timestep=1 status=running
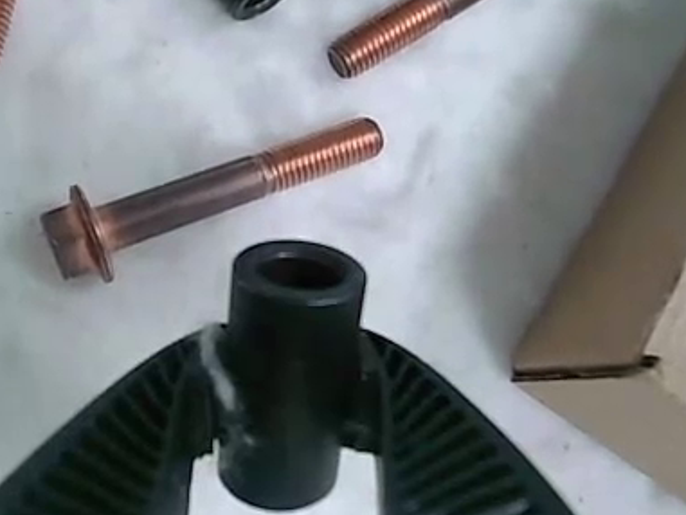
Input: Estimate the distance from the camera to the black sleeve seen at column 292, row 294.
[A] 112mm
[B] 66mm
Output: [A]
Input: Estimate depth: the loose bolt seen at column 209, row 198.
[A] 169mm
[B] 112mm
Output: [A]
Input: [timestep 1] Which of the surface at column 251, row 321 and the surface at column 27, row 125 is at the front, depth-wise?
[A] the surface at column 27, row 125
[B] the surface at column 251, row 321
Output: [B]
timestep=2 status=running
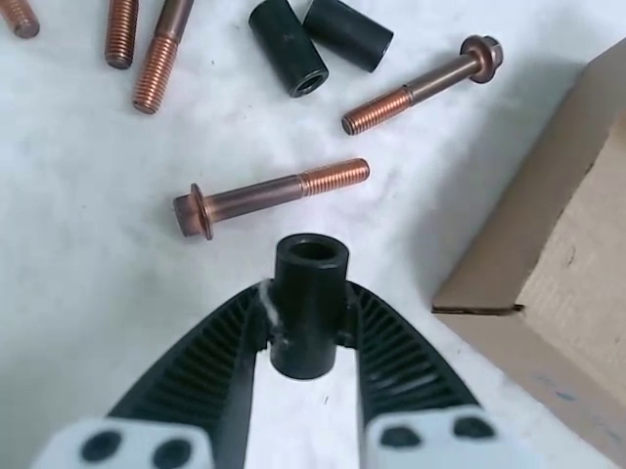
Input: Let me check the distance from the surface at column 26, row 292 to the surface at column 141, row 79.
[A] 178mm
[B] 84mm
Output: [B]
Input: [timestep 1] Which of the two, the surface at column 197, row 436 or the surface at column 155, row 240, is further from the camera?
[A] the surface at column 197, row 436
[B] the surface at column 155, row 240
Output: [B]
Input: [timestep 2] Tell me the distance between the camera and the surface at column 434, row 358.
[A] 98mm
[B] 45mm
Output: [A]
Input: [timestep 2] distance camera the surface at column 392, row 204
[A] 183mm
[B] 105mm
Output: [A]
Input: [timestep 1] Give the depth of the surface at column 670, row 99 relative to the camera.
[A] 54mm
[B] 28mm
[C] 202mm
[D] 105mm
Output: [C]
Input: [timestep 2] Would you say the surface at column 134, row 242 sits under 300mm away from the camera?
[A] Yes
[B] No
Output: [A]
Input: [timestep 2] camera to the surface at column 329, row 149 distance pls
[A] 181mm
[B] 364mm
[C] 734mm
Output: [A]
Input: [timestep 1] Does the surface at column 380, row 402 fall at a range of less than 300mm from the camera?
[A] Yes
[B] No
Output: [A]
